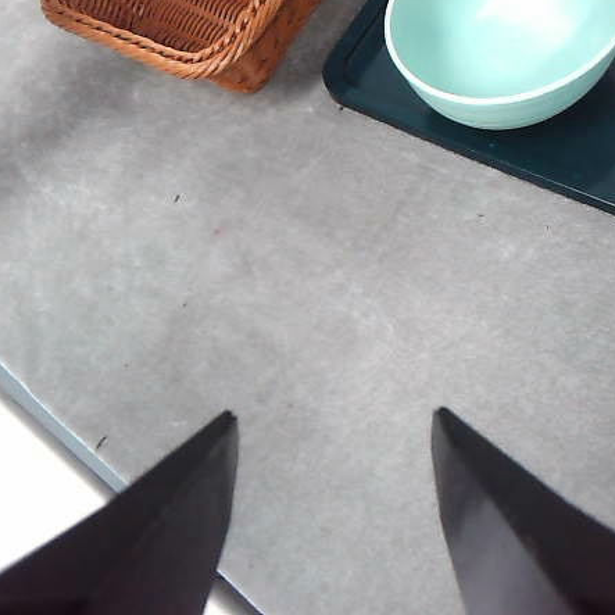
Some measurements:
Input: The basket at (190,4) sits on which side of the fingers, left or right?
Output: Left!
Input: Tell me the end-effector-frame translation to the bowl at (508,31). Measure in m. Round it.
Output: Using the gripper's own axes, the move from the fingertips to the bowl at (508,31) is 0.10 m to the right, 0.07 m up and 0.28 m forward.
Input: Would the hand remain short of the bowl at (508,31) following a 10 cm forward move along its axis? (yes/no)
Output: Yes.
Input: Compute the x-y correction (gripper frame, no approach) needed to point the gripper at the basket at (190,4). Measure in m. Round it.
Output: It's 0.10 m to the left and 0.09 m up in the gripper's frame.
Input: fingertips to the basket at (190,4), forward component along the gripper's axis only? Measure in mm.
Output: 397 mm forward.
